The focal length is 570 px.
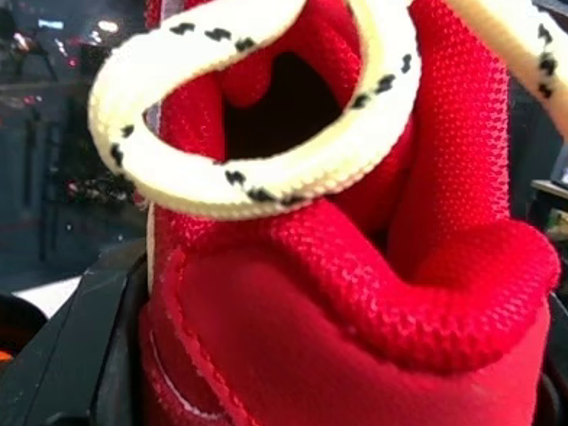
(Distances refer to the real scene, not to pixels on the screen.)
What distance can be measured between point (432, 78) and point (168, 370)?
0.047m

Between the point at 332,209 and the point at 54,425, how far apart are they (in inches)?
1.45

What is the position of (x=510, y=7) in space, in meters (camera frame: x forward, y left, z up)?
(0.060, -0.023, 0.021)

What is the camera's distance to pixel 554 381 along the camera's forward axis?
0.068m

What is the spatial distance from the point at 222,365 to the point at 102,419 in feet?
0.049

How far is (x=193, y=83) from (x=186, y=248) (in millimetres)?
19

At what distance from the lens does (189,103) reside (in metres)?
0.065

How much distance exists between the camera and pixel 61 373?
0.064 m

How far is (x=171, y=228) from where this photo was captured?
65 mm

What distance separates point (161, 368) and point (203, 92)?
1.31 inches

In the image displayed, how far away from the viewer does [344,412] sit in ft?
0.187

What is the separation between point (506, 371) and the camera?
58 mm

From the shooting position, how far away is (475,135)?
66 millimetres

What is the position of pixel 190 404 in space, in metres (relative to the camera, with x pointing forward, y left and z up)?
(0.067, 0.011, -0.023)

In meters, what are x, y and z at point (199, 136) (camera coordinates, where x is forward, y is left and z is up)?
(0.066, 0.010, 0.009)

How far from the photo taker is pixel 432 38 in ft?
0.222

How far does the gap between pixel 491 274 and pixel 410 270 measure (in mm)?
10

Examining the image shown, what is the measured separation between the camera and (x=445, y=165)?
0.219ft
